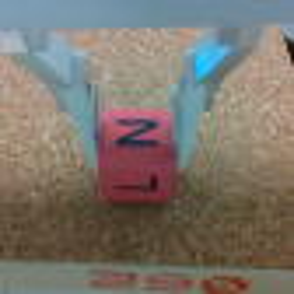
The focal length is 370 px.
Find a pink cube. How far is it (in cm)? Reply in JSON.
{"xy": [138, 155], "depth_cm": 16.7}
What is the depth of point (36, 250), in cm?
16.9
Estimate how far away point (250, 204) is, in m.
0.184
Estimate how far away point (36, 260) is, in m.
0.167
